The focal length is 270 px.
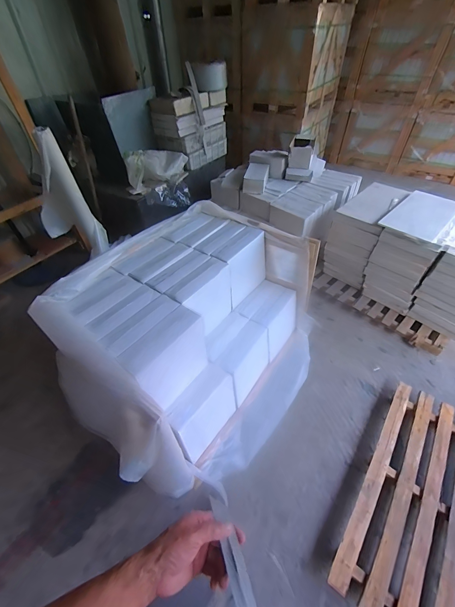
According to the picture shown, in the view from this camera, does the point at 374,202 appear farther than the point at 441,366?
Yes

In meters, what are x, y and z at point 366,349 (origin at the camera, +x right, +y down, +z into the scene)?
(0.953, 0.312, 1.865)

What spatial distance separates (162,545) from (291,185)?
2433 mm

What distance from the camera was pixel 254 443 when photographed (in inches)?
53.05

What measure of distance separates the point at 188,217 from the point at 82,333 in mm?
882

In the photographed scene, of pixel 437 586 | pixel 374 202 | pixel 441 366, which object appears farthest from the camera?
pixel 374 202

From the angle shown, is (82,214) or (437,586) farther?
(82,214)

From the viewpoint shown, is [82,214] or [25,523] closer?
[25,523]

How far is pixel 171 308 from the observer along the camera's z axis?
1070 mm

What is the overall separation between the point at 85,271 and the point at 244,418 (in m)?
1.036

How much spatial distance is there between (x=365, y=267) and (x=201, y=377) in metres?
1.475

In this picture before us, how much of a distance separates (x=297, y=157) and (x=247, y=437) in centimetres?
220.6

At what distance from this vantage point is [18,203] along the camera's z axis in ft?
6.971

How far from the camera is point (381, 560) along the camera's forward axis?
1067 mm

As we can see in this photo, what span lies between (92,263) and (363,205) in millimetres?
1824

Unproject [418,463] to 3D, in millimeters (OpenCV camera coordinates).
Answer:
(898, 752, 1283)

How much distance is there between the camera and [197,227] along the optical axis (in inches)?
60.26

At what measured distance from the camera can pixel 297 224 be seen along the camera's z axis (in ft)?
7.055

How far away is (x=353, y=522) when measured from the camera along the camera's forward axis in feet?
3.803

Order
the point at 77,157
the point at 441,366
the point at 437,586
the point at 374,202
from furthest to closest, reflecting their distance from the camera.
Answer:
the point at 77,157 → the point at 374,202 → the point at 441,366 → the point at 437,586

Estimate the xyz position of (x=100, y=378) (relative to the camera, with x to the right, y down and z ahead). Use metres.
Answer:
(-0.420, 0.247, 0.900)

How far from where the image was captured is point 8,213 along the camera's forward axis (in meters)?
2.121

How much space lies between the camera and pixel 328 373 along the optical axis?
1658 millimetres
